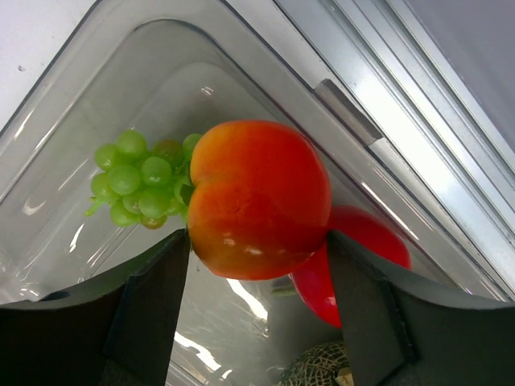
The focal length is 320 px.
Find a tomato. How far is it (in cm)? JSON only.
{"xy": [260, 209], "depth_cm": 12.1}
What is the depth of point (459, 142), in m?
0.224
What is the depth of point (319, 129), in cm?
22.6
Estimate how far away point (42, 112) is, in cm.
22.9
